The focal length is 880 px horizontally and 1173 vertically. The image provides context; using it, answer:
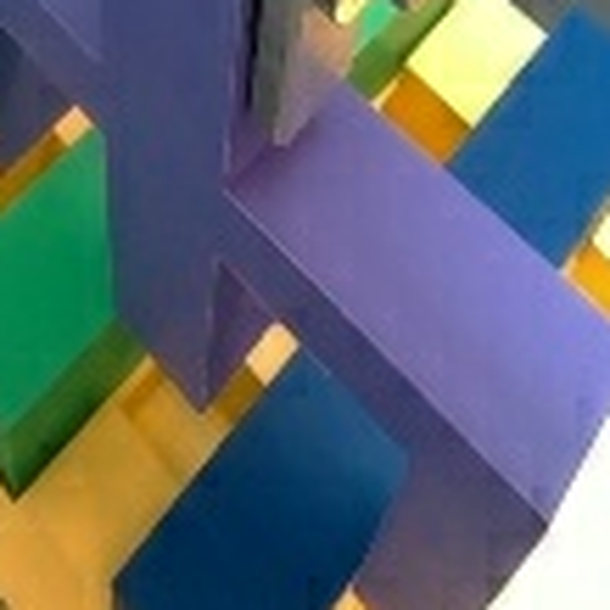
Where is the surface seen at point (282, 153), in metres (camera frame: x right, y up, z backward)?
(-0.004, 0.020, -0.155)

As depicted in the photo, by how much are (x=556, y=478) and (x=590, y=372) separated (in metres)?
0.02

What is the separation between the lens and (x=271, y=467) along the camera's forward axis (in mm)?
211

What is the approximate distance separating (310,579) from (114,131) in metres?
0.09

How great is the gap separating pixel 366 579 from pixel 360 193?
70 millimetres

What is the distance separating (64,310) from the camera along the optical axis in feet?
0.71

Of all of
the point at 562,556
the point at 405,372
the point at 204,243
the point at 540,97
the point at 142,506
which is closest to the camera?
the point at 405,372

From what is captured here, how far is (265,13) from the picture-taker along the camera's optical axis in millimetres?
122

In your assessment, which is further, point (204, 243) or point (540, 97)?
point (540, 97)

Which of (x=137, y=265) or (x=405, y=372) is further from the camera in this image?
(x=137, y=265)

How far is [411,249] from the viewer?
0.499 feet

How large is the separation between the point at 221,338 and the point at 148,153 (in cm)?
4.1

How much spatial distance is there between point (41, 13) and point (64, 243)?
0.07 m

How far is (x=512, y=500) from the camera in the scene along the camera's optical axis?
0.14m

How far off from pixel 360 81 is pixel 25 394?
13.5 centimetres

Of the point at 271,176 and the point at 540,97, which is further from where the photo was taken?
the point at 540,97

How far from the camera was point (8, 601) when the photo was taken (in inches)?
8.42

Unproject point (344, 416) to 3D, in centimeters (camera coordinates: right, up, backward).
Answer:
(0.9, -2.0, -22.0)

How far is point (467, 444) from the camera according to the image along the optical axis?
140 mm

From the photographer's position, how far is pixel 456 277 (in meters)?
0.15

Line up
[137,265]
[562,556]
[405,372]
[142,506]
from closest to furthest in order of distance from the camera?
[405,372], [137,265], [142,506], [562,556]

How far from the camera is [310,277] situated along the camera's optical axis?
0.15 metres

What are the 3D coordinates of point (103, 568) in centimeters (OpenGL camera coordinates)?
(-5.1, -5.0, -22.2)
